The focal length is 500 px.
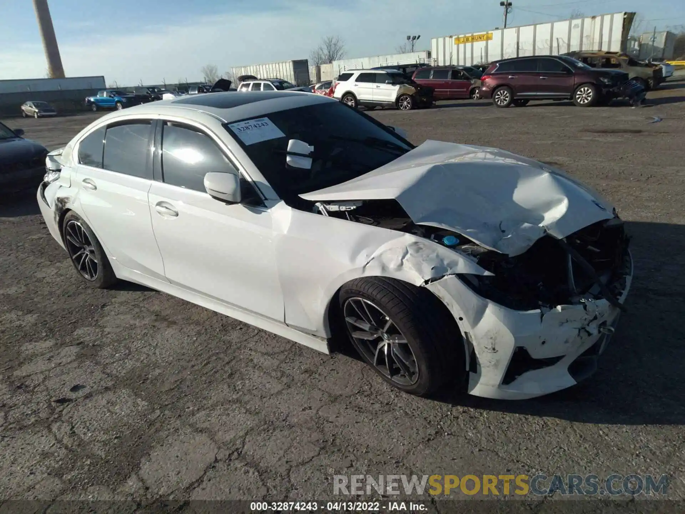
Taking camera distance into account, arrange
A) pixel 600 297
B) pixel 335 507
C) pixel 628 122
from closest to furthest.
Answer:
1. pixel 335 507
2. pixel 600 297
3. pixel 628 122

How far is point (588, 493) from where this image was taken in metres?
2.18

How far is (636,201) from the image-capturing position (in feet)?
19.5

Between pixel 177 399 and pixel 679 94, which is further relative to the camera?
pixel 679 94

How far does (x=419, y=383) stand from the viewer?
2686 mm

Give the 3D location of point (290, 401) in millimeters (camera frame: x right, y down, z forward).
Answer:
(-306, 847, 2941)

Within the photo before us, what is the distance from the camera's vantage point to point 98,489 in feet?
8.03

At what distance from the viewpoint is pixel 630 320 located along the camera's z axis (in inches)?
134

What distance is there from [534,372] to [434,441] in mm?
614

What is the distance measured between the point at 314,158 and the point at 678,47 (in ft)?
255

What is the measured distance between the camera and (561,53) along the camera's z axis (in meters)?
37.4

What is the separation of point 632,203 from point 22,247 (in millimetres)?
7343

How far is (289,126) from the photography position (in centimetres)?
370

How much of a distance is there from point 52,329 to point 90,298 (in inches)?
21.5

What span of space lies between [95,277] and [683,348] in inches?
183

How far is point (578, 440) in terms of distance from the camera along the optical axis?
2463 mm

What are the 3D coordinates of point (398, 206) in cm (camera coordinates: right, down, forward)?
(35, -31, 313)

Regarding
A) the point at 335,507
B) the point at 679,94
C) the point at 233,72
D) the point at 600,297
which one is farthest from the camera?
the point at 233,72

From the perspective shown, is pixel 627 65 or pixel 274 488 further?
pixel 627 65

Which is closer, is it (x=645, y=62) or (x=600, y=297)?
(x=600, y=297)

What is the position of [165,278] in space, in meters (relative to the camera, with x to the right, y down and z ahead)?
(-1.38, 0.17, 3.90)

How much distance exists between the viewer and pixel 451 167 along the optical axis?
333 centimetres

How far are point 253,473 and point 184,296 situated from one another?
1.78 metres
